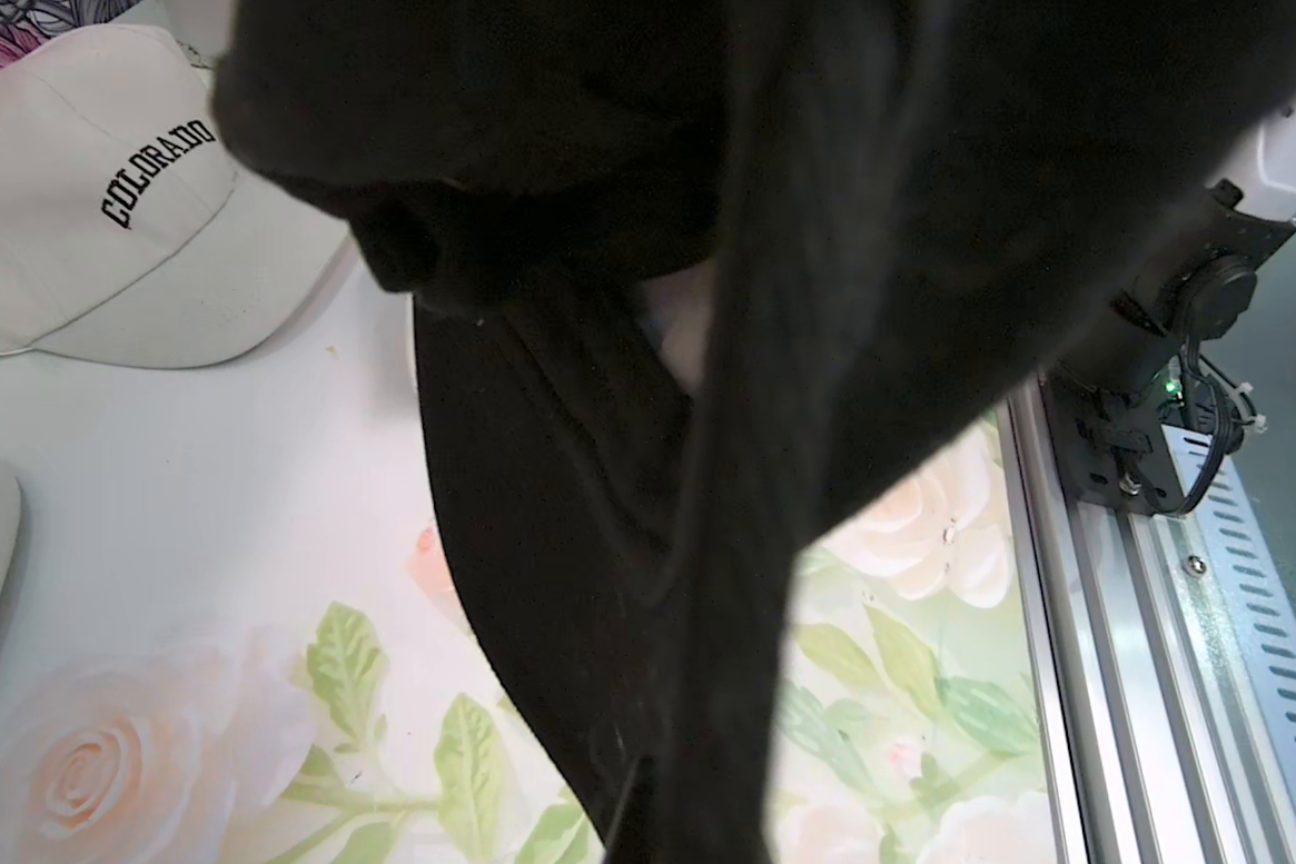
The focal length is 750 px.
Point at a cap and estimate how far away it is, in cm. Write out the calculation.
Position in the image: (89, 235)
Endpoints: (117, 25), (117, 363)
Apparent span = 363 - 25 = 338 px
True span ≈ 19.1 cm
Distance = focal length * true span / apparent span = 750 * 19.1 / 338 = 42.4 cm
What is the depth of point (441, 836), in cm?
28.6
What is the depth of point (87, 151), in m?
0.40
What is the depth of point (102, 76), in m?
0.42
